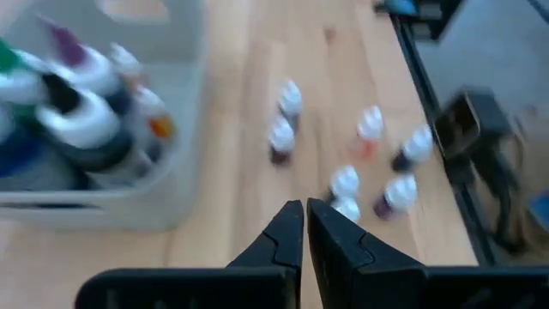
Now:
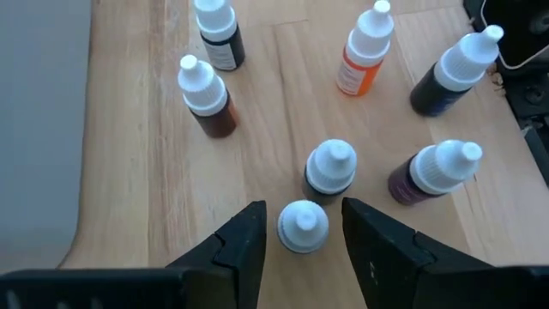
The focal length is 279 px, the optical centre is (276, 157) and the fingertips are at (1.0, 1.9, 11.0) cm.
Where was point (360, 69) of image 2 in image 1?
[363, 142]
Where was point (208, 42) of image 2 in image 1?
[284, 115]
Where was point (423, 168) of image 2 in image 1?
[391, 192]
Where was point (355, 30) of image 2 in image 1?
[361, 120]
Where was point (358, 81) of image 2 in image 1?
[361, 149]
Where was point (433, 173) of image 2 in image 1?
[395, 194]
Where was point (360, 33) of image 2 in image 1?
[364, 121]
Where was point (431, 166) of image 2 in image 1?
[394, 190]
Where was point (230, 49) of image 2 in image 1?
[293, 122]
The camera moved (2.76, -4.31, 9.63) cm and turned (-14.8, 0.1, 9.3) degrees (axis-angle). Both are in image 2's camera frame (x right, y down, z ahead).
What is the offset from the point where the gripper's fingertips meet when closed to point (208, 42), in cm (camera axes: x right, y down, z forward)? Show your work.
Same point in image 1: (284, 115)
Lens distortion: small
With the camera's turn undone = (284, 115) rotated by (14.8, -0.1, -9.3) degrees = (271, 36)
Shift in x = 271 - 208 = 63 px
Pixels from centre = 271 - 276 = -5 px
Depth = (focal length * move right - pixels from centre * move ahead) / shift = (279 * 2.76 - (-5) * 9.63) / 63 = (770.04 - (-48.15)) / 63 = 818.19 / 63 = 13.0 cm
Right of the camera = (x - centre x) * depth / focal length = (208 - 276) * 13.0 / 279 = -3.2 cm
Down from the camera = (y - centre y) * depth / focal length = (42 - 157) * 13.0 / 279 = -5.4 cm
From the fingertips = (right, down, depth) - fingertips = (-3.2, -5.4, 13.0) - (1.0, 1.9, 11.0) = (-4.2, -7.3, 2.0) cm
Would closing now pinch that exact spot? no
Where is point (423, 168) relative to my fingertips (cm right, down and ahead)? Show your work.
Same point in image 1: (391, 192)
Lens distortion: small
With the camera's turn undone = (391, 192) rotated by (14.8, -0.1, -9.3) degrees = (390, 101)
Shift in y = 101 - 168 = -67 px
Pixels from centre = 101 - 157 = -56 px
Depth = (focal length * move down - pixels from centre * move ahead) / shift = (279 * (-4.31) - (-56) * 9.63) / (-67) = (-1202.49 - (-539.28)) / (-67) = -663.21 / (-67) = 9.9 cm
Right of the camera = (x - centre x) * depth / focal length = (423 - 276) * 9.9 / 279 = 5.2 cm
Down from the camera = (y - centre y) * depth / focal length = (168 - 157) * 9.9 / 279 = 0.4 cm
From the fingertips = (right, down, depth) - fingertips = (5.2, 0.4, 9.9) - (1.0, 1.9, 11.0) = (4.2, -1.5, -1.1) cm
Would closing now pinch that exact spot? maybe
